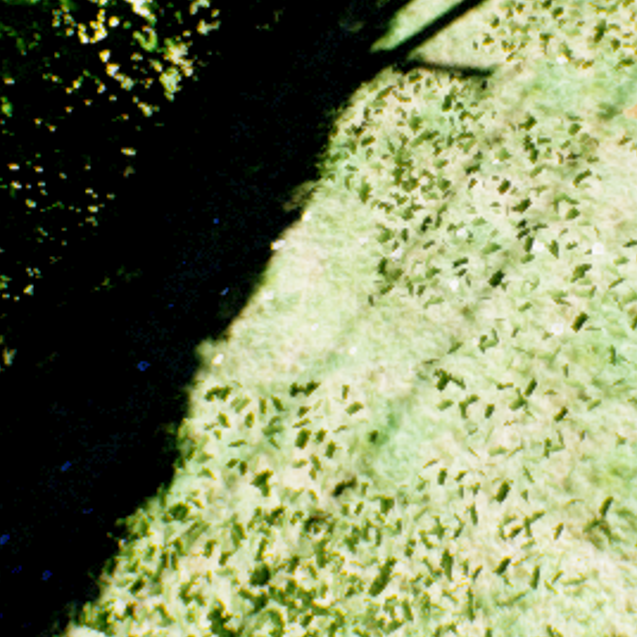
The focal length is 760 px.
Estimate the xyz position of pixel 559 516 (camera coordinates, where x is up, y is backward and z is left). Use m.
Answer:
(-1.01, -3.80, -1.24)

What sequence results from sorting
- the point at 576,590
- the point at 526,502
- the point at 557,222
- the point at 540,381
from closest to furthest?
the point at 576,590 → the point at 526,502 → the point at 540,381 → the point at 557,222

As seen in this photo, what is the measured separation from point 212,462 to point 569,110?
335 cm

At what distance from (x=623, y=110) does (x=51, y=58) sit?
388cm

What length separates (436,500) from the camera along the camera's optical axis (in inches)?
165

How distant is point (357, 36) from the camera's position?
22.0 ft

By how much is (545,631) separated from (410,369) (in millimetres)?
1641

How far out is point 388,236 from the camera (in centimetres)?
527

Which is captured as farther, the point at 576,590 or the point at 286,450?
the point at 286,450

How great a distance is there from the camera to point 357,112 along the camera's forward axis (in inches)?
243

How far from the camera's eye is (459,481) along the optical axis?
4.17m

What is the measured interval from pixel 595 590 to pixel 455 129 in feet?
10.7

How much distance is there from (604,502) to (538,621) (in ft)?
2.09

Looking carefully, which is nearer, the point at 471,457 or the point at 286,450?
the point at 471,457

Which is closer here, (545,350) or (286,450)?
(545,350)

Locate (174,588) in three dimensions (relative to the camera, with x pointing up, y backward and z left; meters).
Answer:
(-1.52, -4.78, 0.75)

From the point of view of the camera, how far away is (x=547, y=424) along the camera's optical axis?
4.06 m

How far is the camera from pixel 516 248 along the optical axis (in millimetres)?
4724

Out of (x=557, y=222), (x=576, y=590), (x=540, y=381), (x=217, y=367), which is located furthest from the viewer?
(x=217, y=367)

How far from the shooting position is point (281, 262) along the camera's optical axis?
571cm

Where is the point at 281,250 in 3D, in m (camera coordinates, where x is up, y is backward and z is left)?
(0.51, -5.77, 0.22)

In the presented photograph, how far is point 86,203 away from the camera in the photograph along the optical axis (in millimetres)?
5799

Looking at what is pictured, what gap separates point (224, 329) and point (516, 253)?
2.17m
